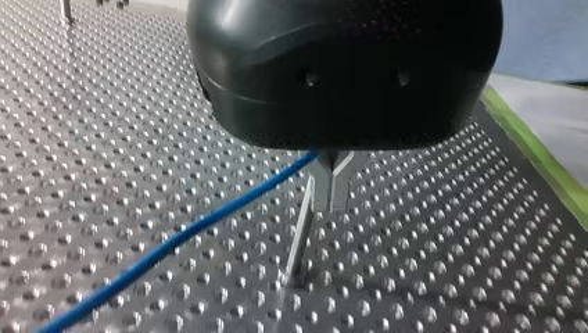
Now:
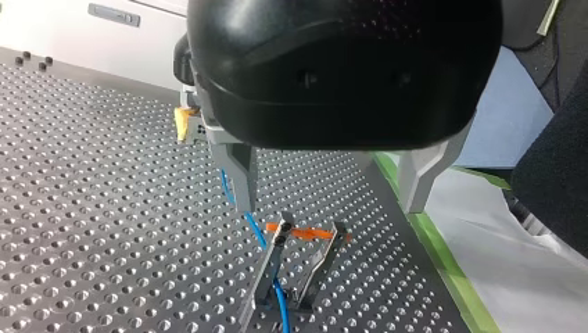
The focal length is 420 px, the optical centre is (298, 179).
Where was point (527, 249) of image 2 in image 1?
out of view
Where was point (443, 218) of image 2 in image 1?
[537, 121]
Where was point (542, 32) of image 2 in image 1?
out of view
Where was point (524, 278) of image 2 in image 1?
out of view
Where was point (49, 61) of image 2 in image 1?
[125, 1]
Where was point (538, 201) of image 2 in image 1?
out of view
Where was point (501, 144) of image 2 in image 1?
out of view
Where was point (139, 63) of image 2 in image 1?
out of view
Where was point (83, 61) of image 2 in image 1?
out of view
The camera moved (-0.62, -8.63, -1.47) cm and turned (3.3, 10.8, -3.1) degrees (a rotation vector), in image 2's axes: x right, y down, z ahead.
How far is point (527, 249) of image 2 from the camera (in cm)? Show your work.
Match in image 1: out of view, so can't triangulate
Depth by eye ≈ 64.5 cm
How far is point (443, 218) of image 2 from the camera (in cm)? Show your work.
Match in image 1: (537, 121)
Lens distortion: small
With the camera's turn undone = (537, 121) rotated by (-3.3, -10.8, 3.1) degrees = (442, 159)
Parallax in y = 159 − 218 = -59 px
Pixels from centre = 159 − 179 = -20 px
Depth = (focal length × move down − pixels from centre × move ahead) ÷ parallax = (420 × (-8.63) − (-20) × (-1.47)) ÷ (-59) = (-3624.6 − 29.4) ÷ (-59) = -3654 ÷ (-59) = 61.9 cm
